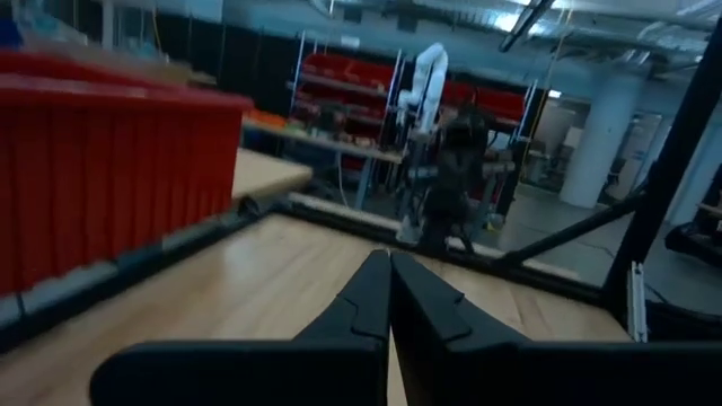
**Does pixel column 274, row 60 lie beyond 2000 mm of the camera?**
yes

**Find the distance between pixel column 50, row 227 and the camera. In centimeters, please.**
I'd estimate 36.1 cm.

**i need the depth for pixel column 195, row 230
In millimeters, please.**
I'd say 625 mm.

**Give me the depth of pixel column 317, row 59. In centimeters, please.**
Depth: 421.5 cm.

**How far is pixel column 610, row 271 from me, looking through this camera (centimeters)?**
Around 71.9 cm.

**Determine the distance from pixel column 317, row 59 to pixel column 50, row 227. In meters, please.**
Roughly 4.231 m.

